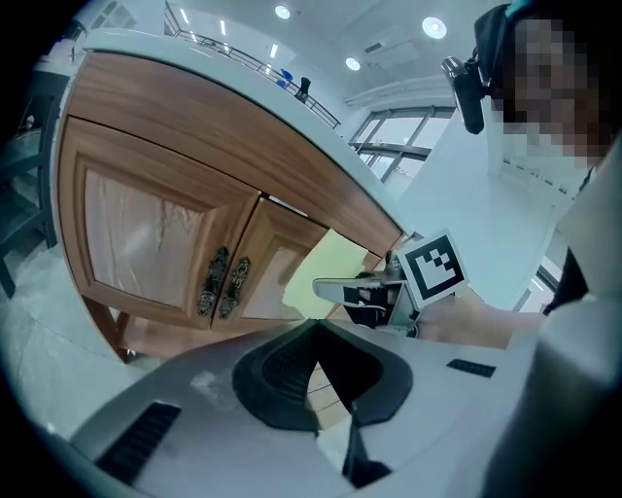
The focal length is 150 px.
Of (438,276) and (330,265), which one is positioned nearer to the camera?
(438,276)

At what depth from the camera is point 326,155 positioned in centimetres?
14.6

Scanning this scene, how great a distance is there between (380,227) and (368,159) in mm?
4760

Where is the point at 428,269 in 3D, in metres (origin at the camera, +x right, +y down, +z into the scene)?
(0.116, 0.022, 0.126)

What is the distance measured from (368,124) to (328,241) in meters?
6.478

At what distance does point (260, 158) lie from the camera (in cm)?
12.6

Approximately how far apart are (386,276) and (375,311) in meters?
0.049

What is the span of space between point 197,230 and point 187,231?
0.014 meters

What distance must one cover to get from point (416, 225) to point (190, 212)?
271.7cm

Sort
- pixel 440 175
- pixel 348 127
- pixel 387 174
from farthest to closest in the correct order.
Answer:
1. pixel 348 127
2. pixel 387 174
3. pixel 440 175

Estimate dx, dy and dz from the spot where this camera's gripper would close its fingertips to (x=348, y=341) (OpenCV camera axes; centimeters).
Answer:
(1.1, -0.3, -3.9)

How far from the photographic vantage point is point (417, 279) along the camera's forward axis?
12.9 centimetres

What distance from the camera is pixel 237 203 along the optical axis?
14.2 cm

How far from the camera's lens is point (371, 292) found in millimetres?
167

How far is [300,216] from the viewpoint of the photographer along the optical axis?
17.9 cm

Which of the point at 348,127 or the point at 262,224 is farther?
the point at 348,127

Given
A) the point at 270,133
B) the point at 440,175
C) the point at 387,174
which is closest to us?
the point at 270,133

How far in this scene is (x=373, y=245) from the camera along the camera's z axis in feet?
0.886

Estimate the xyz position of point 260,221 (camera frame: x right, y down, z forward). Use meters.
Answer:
(-0.061, -0.031, 0.163)

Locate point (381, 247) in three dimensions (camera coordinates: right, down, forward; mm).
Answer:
(138, -2, 284)

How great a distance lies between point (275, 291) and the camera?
250 mm

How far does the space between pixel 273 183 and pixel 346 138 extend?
644.9cm

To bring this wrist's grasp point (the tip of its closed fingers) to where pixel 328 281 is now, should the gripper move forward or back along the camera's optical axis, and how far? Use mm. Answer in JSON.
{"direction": "forward", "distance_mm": 92}

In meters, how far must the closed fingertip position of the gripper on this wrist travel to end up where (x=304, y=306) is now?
0.132

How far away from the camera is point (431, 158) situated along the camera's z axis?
2124 millimetres

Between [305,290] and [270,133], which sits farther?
[305,290]

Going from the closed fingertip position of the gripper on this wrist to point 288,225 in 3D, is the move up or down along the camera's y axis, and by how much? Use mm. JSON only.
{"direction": "up", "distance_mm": 82}
